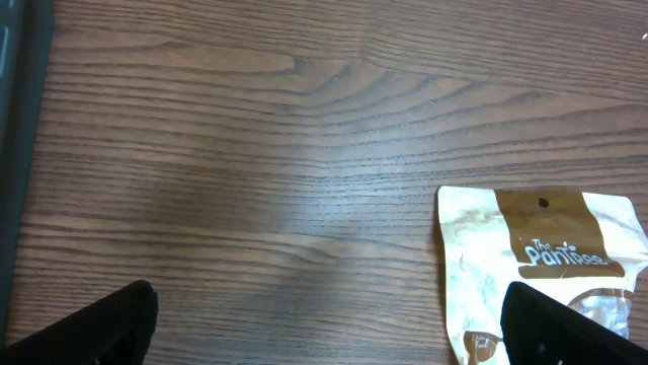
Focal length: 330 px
From the wrist camera, does the bag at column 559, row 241 show up left or right of the gripper?
Right.

What distance along the pointing axis separates the jaws from the bag?
11.4cm.

